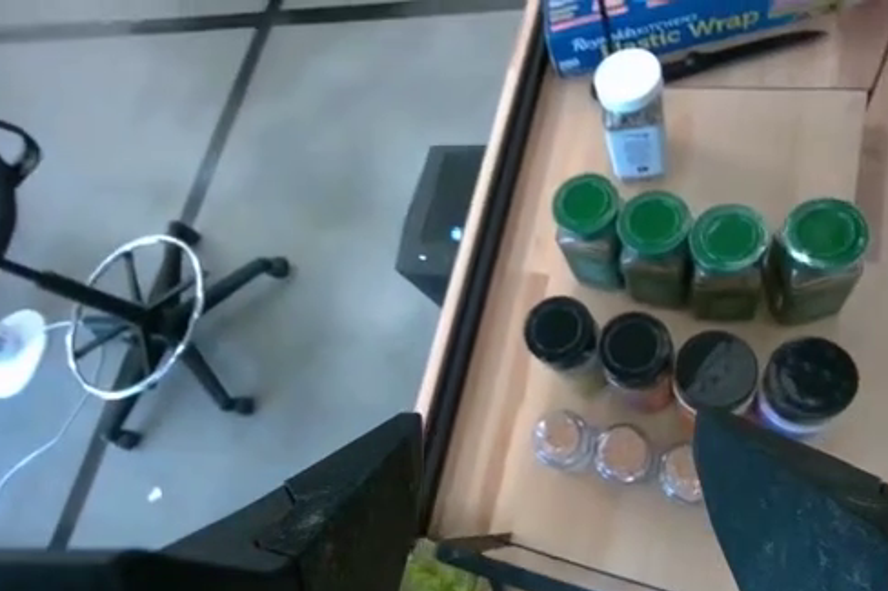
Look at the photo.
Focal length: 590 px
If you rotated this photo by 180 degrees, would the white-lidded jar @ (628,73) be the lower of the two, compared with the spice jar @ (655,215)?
yes
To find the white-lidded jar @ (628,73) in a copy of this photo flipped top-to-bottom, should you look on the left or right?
right
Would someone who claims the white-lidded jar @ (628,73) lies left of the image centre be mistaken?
yes
